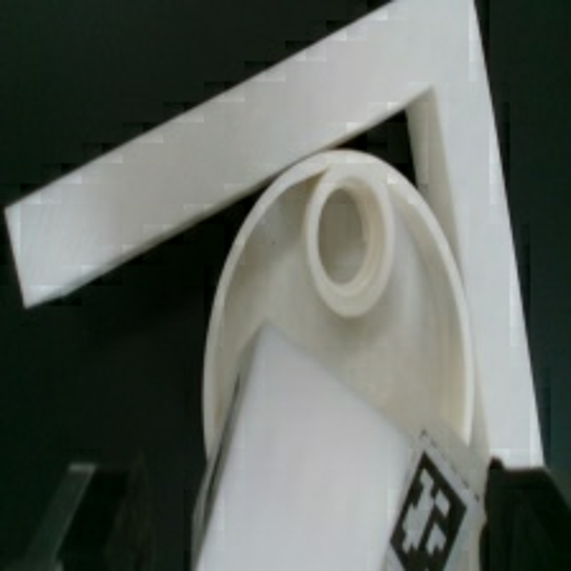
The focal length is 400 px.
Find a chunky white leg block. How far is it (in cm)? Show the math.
Position in the image: (312, 477)
Edges: (225, 446), (399, 495)
Apparent size = √((399 - 225)² + (495 - 446)²) = 181 px
True size ≈ 3.6 cm
Distance = focal length × true size / apparent size = 400 × 3.6 / 181 = 8.0 cm
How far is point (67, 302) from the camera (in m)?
0.168
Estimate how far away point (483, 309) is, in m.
0.151
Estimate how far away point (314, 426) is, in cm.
8.1
